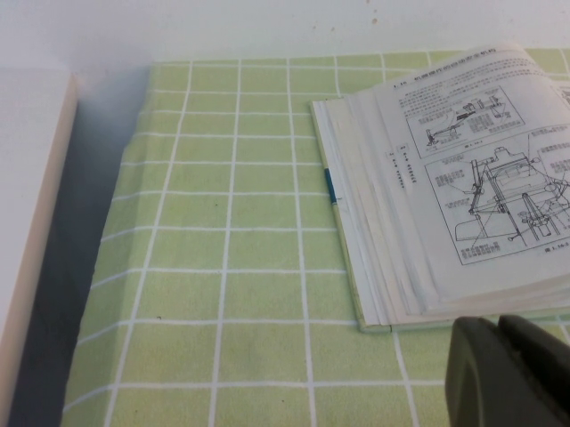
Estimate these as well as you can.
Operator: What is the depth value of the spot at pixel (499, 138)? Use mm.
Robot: 395 millimetres
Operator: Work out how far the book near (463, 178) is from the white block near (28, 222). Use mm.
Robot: 319 millimetres
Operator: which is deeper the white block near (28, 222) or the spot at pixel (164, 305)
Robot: the white block near (28, 222)
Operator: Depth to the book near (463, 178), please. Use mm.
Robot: 378 millimetres
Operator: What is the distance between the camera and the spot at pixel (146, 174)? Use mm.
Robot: 440 millimetres
